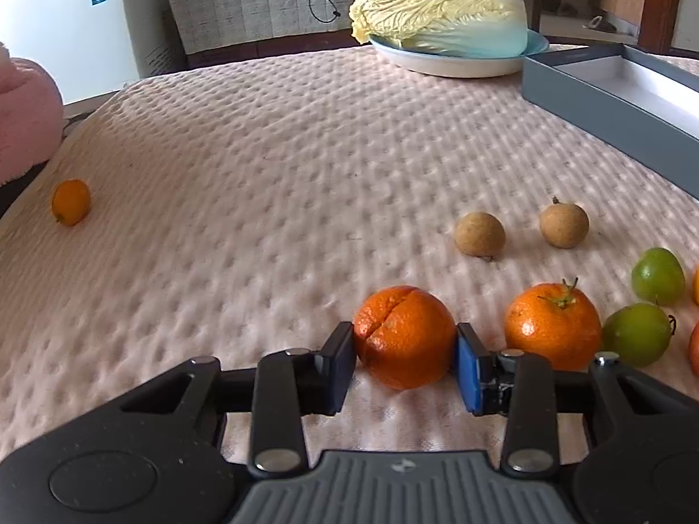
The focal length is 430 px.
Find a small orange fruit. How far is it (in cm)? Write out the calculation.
Position in the image: (404, 330)
Opposite edges: (398, 286), (413, 388)
Size in the image = √((413 - 398)² + (388 - 286)²) = 103 px
Actual size ≈ 3.6 cm
Distance = focal length × actual size / size in the image = 430 × 3.6 / 103 = 15.0 cm
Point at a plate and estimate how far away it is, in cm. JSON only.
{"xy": [427, 63], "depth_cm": 38.6}
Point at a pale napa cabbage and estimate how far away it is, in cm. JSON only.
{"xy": [468, 22], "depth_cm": 40.3}
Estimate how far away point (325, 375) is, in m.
0.107
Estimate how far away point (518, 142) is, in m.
0.310
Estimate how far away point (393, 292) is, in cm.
15.2
